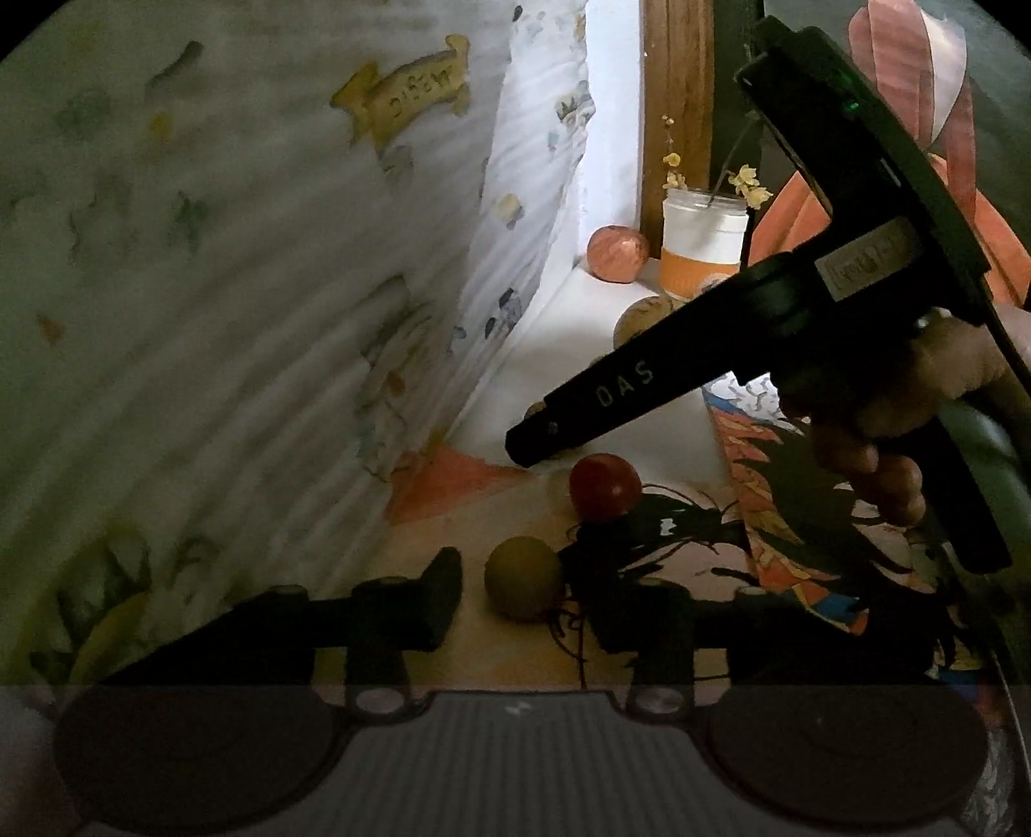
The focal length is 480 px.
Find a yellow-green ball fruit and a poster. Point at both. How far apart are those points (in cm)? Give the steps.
Yellow-green ball fruit: at (524, 577), depth: about 14.6 cm
Poster: at (464, 476), depth: about 20.3 cm
Offset in the image plane: about 3.7 cm
Depth offset = 20.3 - 14.6 = 5.7 cm
Straight-line distance = sqrt(offset in the image plane^2 + depth offset^2) = sqrt(3.7^2 + 5.7^2) = 6.8 cm
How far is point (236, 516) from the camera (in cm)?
7.5
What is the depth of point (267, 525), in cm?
8.5
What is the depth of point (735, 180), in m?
0.303
